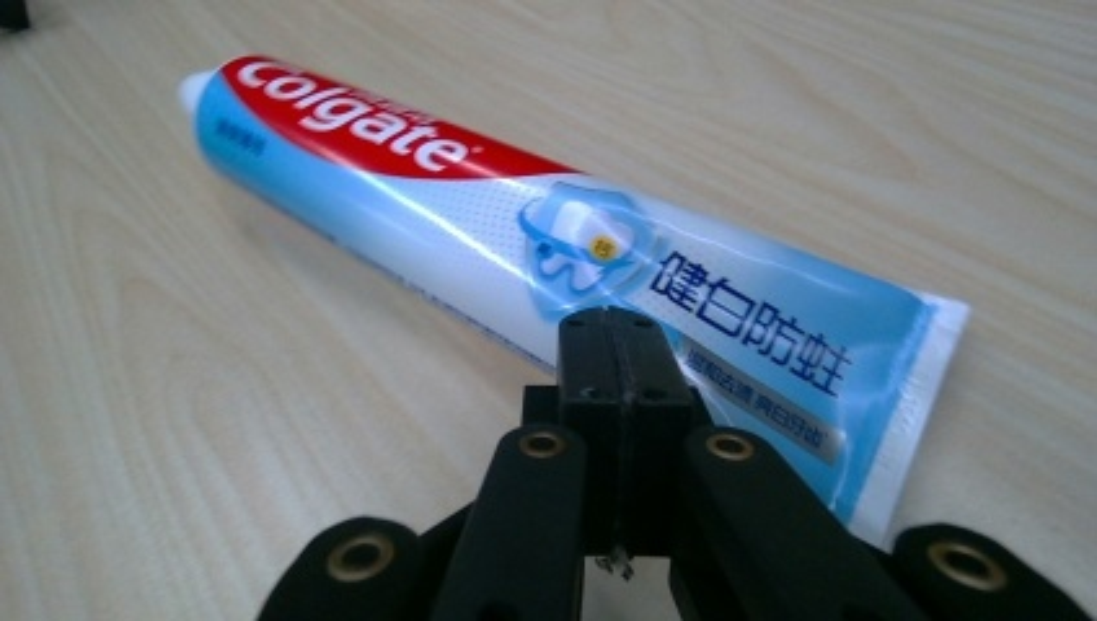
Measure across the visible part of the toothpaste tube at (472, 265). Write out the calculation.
Real span ≈ 17.9 cm
Endpoints: (227, 178), (925, 426)
Apparent span = √((925 − 227)² + (426 − 178)²) = 741 px
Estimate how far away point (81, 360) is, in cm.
15.4
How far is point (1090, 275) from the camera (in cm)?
12.4
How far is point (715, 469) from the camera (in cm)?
6.6
